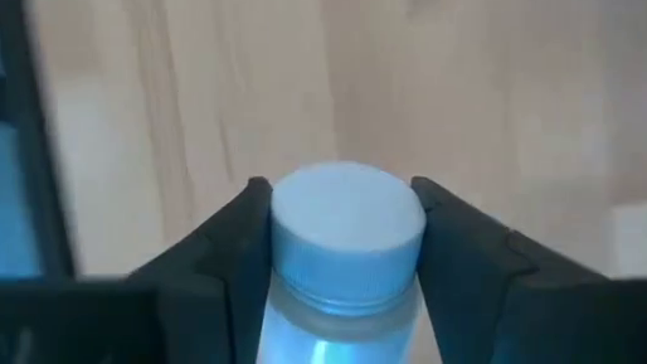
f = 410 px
> Do you know how wide the white cap @ (348, 217) is? Tell me briefly.
Approximately 30 mm.
> How far does the camera sit from the white cap @ (348, 217)? Tell me briefly.
84 mm, roughly.
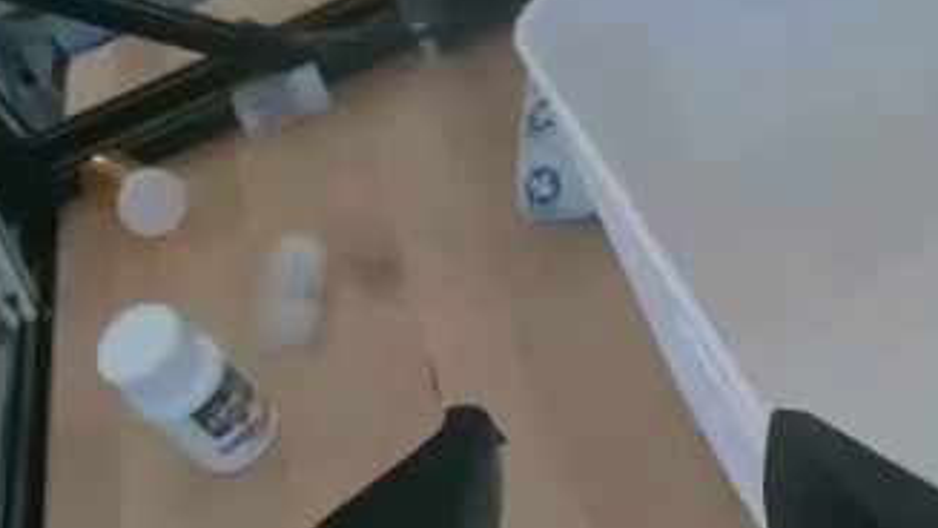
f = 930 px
> Do you know how wide the white bottle is? Tell me briefly.
Approximately 47 mm.
> How far does the camera sit from the white bottle? Tell me briefly.
442 mm, roughly.
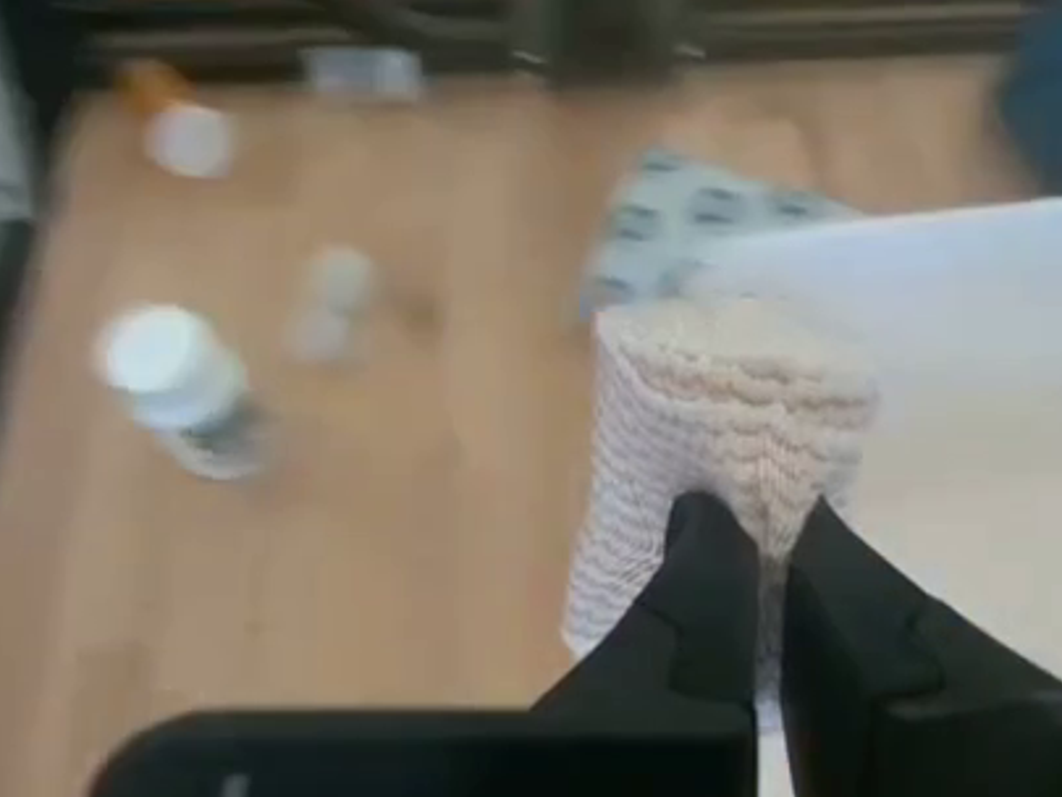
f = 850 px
> How far does the camera sit from the beige gauze roll? Tell me briefly.
110 mm, roughly.
